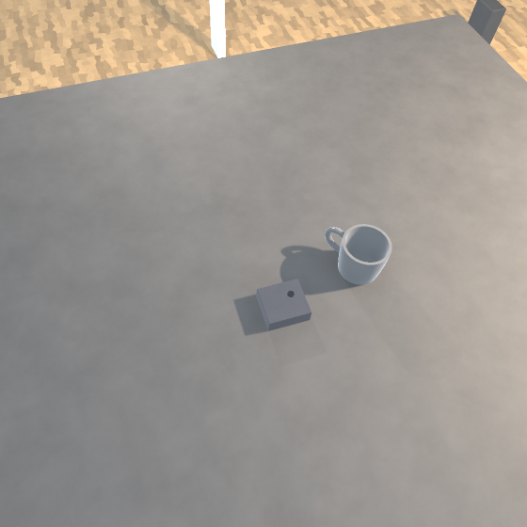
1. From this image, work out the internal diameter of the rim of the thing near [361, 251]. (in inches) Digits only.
2.6
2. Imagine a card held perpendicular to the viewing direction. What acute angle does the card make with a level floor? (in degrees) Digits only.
33
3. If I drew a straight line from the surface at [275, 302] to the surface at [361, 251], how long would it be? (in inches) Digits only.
7.2
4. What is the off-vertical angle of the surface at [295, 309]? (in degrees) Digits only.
90
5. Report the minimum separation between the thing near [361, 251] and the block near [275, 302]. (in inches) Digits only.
2.9
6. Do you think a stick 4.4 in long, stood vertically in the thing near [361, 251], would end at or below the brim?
no
